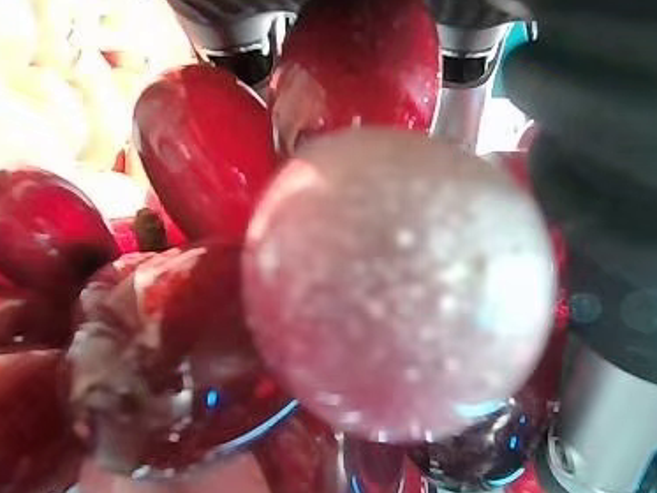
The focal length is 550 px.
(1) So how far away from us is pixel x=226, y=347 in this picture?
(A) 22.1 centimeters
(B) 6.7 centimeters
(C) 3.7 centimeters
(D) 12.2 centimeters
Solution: B
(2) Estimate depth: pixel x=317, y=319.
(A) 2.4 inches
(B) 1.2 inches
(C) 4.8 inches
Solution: A
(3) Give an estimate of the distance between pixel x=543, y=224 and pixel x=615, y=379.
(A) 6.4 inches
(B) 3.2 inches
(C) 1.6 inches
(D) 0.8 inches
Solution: D
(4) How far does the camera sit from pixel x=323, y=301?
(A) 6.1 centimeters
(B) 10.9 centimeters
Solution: A
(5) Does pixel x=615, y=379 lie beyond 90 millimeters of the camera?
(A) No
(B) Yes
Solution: A
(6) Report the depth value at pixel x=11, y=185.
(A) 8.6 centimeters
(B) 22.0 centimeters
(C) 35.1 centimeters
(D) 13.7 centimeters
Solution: A
